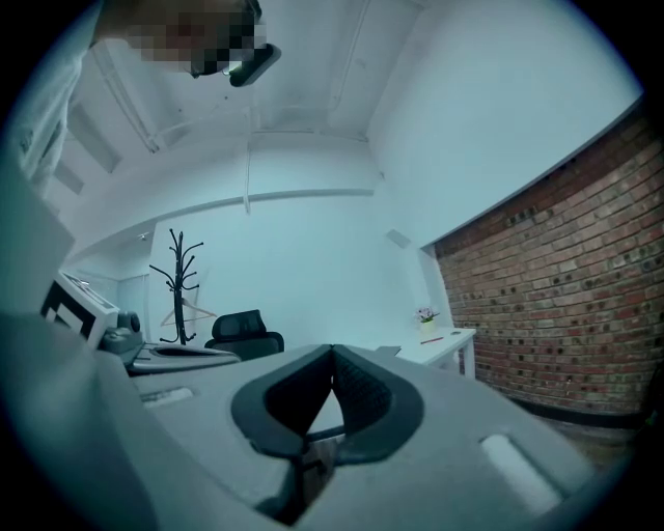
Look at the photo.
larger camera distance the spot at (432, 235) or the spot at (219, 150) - the spot at (219, 150)
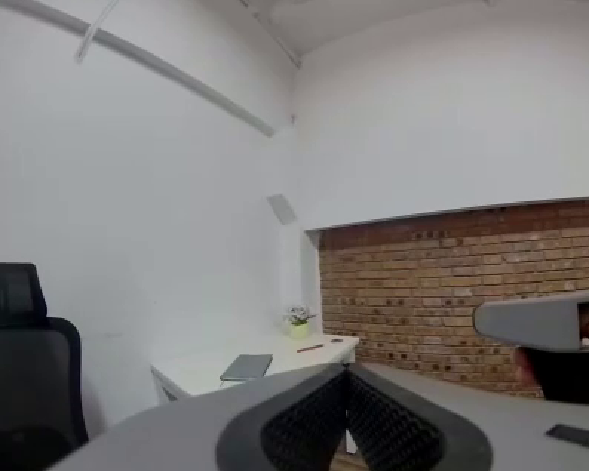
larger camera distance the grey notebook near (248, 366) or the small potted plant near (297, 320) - the small potted plant
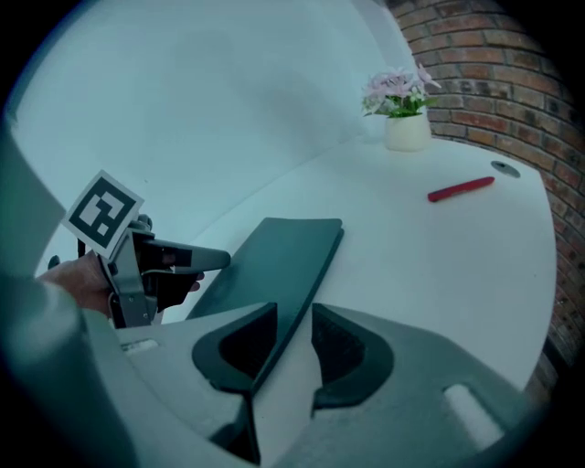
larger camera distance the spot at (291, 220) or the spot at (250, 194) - the spot at (250, 194)
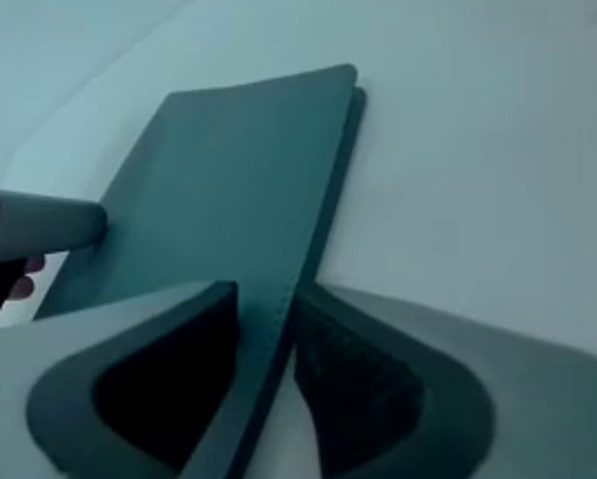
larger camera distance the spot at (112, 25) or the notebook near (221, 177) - the spot at (112, 25)
